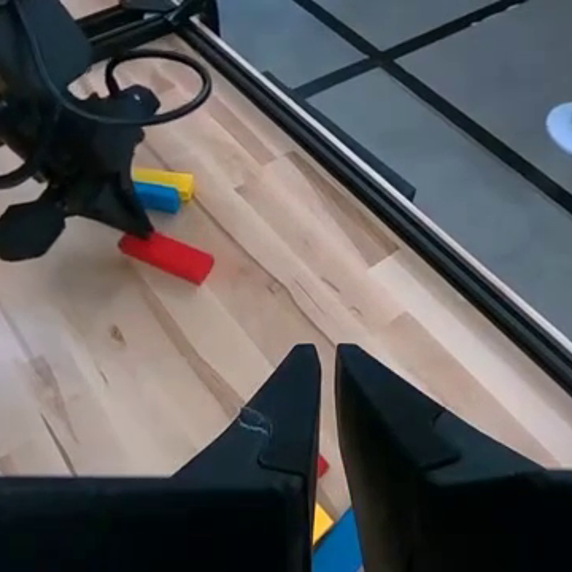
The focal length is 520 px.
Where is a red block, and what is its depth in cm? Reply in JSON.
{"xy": [173, 256], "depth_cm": 48.7}
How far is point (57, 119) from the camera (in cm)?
37.2
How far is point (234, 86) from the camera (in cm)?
64.4
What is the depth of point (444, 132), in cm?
185.0
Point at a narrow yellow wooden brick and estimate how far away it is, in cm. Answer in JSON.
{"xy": [150, 175], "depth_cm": 53.6}
